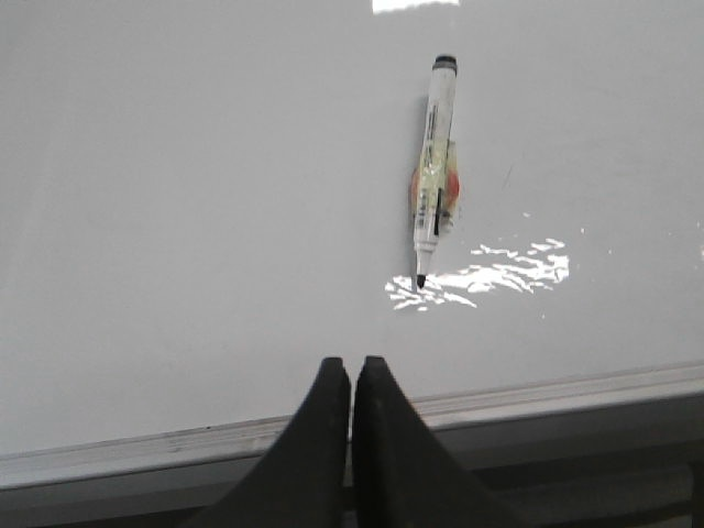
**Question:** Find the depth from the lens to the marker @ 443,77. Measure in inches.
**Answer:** 12.8in

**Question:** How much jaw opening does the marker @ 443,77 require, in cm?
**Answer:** 1.6cm

